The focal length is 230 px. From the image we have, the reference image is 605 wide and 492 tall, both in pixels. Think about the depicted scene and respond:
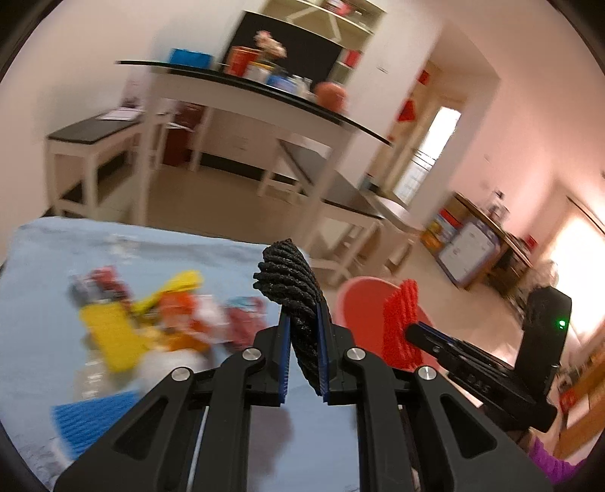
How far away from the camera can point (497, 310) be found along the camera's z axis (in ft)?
7.183

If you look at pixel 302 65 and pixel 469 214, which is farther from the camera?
pixel 469 214

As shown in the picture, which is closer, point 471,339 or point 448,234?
point 471,339

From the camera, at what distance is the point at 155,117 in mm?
505

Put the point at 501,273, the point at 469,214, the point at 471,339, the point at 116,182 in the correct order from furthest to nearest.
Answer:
the point at 501,273 → the point at 469,214 → the point at 471,339 → the point at 116,182

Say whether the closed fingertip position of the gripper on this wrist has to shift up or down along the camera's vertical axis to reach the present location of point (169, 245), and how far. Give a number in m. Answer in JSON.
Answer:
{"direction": "up", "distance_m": 0.040}

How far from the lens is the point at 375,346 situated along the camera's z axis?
1.551ft

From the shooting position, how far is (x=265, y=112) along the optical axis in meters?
0.573

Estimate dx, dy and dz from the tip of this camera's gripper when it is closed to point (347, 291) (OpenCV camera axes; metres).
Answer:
(0.073, 0.036, 0.247)

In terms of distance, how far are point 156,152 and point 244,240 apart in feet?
3.191

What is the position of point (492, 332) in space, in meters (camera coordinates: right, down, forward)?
(1.933, 0.850, 1.673)

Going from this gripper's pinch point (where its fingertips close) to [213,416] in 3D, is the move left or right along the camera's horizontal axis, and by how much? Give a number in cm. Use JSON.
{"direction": "left", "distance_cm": 2.3}

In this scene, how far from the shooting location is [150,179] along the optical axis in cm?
126.3

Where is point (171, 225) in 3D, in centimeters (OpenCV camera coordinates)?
(-68.5, -12.2, 106.7)

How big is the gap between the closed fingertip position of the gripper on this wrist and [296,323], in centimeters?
2.4

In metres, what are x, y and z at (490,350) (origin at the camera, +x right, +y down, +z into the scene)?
(1.664, 0.902, 1.418)

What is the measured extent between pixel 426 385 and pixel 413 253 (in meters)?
2.375

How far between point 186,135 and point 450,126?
318.0cm

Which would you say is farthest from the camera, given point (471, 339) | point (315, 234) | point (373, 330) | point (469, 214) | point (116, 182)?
point (469, 214)

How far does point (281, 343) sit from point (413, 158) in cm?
365.2

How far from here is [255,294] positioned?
1.077 feet

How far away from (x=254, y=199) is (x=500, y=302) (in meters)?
3.630

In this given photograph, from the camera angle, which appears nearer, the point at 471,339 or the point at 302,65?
the point at 302,65

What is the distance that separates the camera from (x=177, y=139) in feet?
4.532

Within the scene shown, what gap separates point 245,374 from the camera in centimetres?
6.5

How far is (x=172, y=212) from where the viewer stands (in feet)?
3.740

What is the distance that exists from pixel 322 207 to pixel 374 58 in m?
1.548
